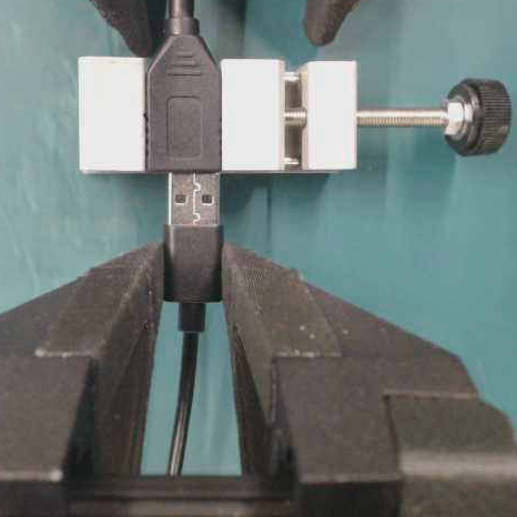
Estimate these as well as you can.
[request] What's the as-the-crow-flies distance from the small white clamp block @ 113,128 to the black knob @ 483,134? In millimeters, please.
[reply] Approximately 84 mm.
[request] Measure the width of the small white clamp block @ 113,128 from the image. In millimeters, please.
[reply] Close to 13 mm.
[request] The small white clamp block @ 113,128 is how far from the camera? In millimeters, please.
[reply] The small white clamp block @ 113,128 sits about 148 mm away.
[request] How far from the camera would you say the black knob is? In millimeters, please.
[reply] Approximately 164 mm.
